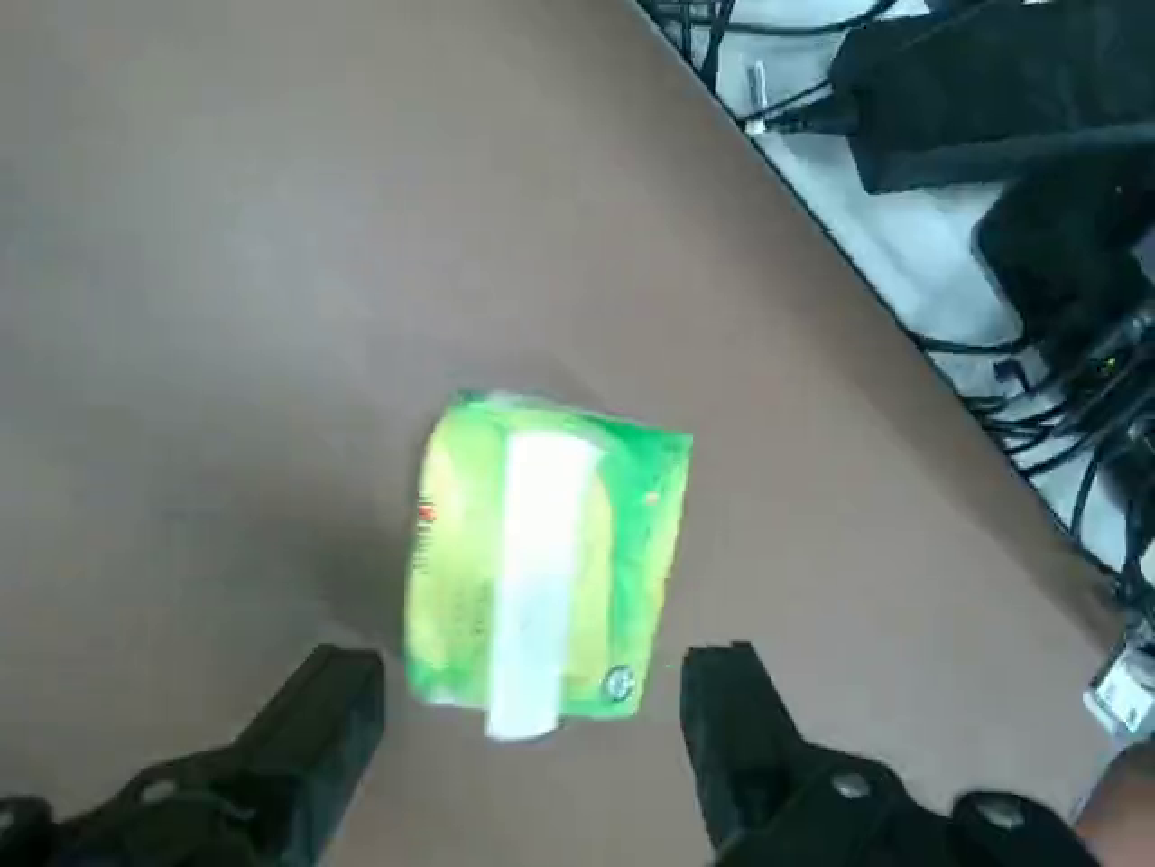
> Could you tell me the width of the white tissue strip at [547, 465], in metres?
Approximately 0.030 m.
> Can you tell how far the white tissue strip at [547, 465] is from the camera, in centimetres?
Approximately 28.0 cm.
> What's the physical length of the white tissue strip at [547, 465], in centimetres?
Approximately 12.2 cm.
